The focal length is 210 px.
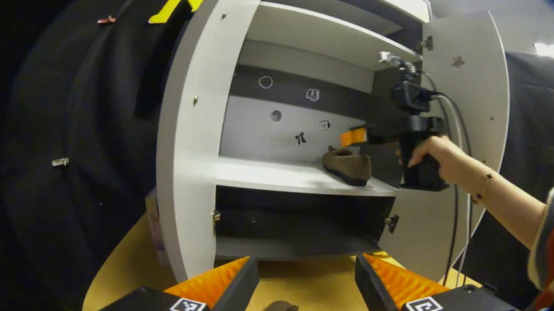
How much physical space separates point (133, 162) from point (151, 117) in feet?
0.765

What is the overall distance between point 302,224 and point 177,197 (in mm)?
544

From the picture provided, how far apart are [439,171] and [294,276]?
1.719ft

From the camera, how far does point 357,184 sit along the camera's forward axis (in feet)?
1.660

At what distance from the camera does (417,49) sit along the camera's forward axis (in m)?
0.454

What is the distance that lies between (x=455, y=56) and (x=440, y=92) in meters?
0.137

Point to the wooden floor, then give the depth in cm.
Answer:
[320, 289], 47.3 cm

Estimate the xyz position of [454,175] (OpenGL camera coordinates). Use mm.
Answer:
(250, -31, -216)

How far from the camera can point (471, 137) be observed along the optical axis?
0.937ft

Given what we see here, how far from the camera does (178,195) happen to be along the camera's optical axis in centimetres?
16.8

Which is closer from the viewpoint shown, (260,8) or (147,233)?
(260,8)

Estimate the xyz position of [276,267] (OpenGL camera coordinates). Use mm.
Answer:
(-13, -398, -565)

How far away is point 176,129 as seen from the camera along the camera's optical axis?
143 mm

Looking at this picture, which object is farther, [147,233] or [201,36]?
[147,233]

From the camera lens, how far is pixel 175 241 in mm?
166

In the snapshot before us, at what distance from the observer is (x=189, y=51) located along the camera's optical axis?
13.0 cm

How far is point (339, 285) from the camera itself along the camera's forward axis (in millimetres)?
489

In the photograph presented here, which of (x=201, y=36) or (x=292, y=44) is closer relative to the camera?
(x=201, y=36)
